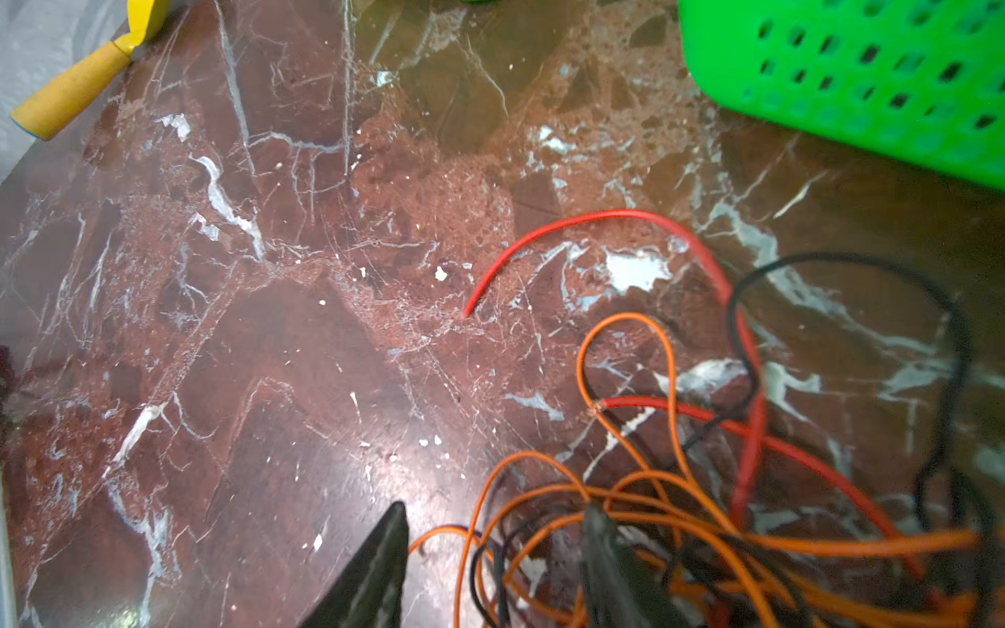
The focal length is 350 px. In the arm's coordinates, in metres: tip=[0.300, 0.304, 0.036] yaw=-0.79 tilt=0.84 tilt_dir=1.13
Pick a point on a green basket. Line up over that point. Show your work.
Green basket: pixel (884, 75)
Where the gripper would land: (517, 499)
Gap right in the image ≈ 0.103 m
Gap up in the image ≈ 0.092 m
Image right, in the arm's axes = (cos(yaw), sin(yaw)) = (cos(-0.79), sin(-0.79)) = (0.704, -0.710)
Image up, in the arm's axes = (-sin(yaw), cos(yaw)) = (0.710, 0.704)
Move = gap right · image right + gap up · image up = 0.103 · (0.704, -0.710) + 0.092 · (0.710, 0.704) = (0.138, -0.008) m
New position = tip + move = (0.300, 0.304) + (0.138, -0.008) = (0.438, 0.296) m
Length of the move = √(0.138² + (-0.008)²) = 0.138 m
Already lined up (within 0.02 m)? 0.138 ≥ 0.02, so no
